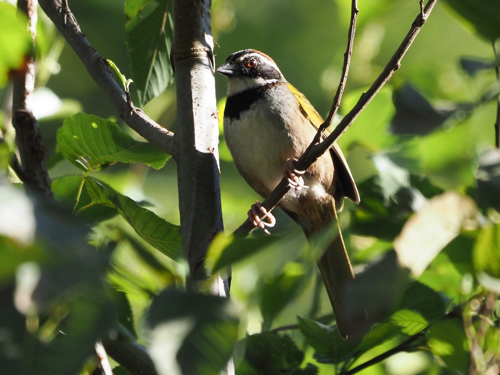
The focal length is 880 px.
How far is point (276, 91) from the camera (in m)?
0.57
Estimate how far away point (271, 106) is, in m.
0.55
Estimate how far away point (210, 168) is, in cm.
40.0
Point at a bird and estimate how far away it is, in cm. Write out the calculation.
Pixel: (274, 155)
Edge pixels: (238, 51), (348, 333)
Apparent size = √((348 − 238)² + (333 − 51)²) = 303 px
Real size ≈ 19.3 cm
Distance from the camera = focal length × real size / apparent size = 880 × 19.3 / 303 = 56.1 cm
